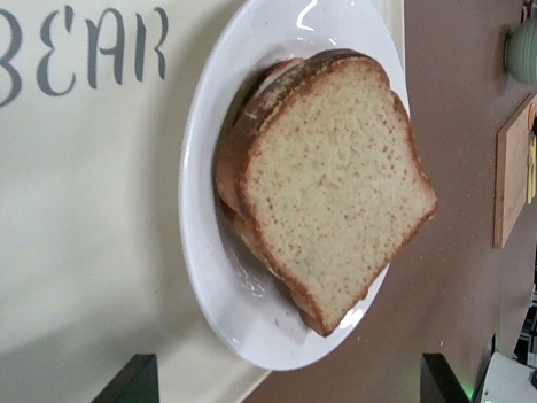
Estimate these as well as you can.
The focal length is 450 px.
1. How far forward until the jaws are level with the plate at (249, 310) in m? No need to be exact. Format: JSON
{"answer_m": 0.06}
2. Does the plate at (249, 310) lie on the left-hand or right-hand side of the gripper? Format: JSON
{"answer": "left"}
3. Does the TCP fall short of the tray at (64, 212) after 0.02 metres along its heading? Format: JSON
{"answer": false}
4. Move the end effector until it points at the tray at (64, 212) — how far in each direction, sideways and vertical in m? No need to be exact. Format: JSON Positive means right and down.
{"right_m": -0.09, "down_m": -0.05}
